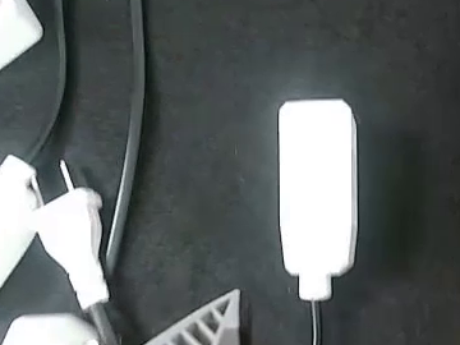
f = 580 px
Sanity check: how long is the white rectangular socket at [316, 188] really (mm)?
58 mm
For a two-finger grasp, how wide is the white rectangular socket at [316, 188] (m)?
0.022 m
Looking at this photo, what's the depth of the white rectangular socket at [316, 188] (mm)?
167 mm
